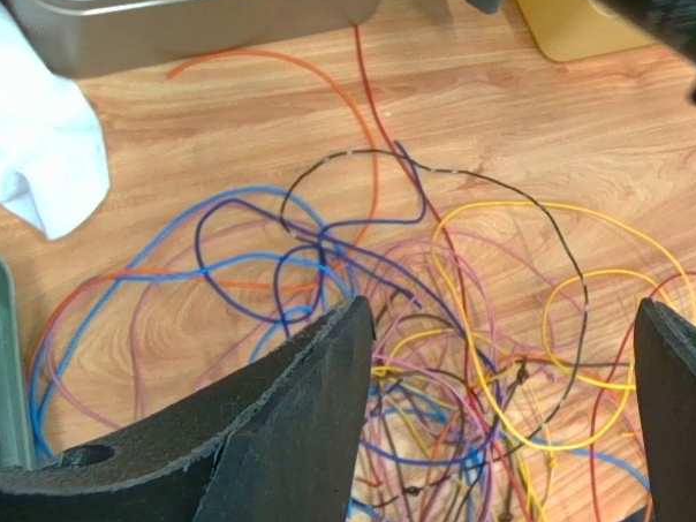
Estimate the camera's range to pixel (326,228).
Approximately 15.1 inches.
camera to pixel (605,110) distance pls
Approximately 18.4 inches.
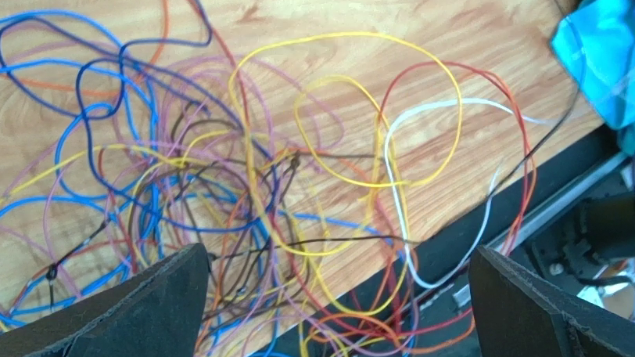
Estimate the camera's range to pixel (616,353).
Approximately 2.8 inches.
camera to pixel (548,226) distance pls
Approximately 18.2 inches.
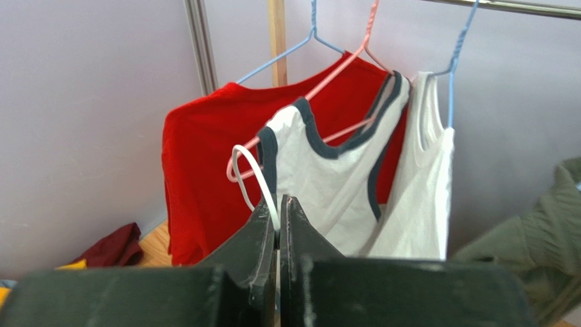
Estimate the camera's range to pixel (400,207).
Approximately 16.5 inches.
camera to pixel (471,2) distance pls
Approximately 14.1 inches.
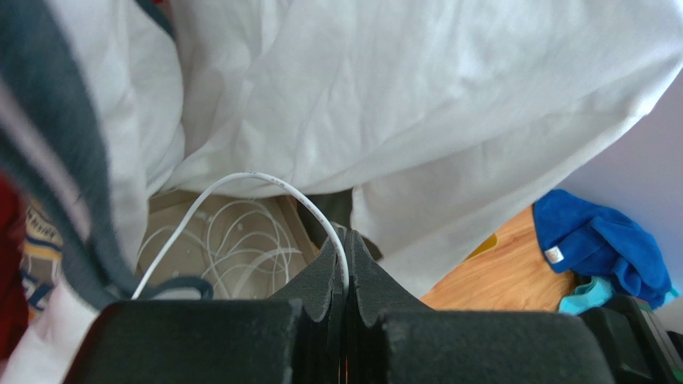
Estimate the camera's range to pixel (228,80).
Approximately 12.1 inches.
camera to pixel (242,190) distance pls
Approximately 13.3 inches.
